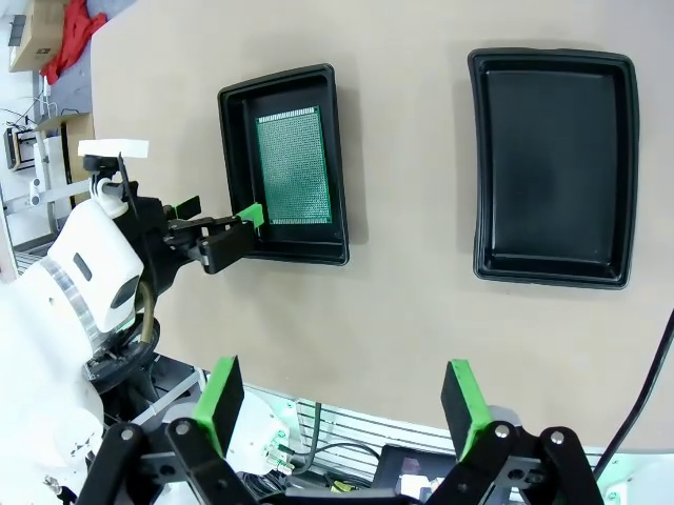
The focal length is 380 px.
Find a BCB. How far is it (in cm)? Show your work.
Pixel: (294, 167)
Edge pixels: (286, 111), (300, 224)
Size in pixels = √((300 - 286)² + (224 - 111)²) = 114 px
Physical size ≈ 12.2 cm
Depth = focal length × physical size / size in pixels = 380 × 12.2 / 114 = 40.7 cm
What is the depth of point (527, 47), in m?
0.252
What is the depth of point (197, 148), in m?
0.437
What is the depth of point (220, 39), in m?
0.373
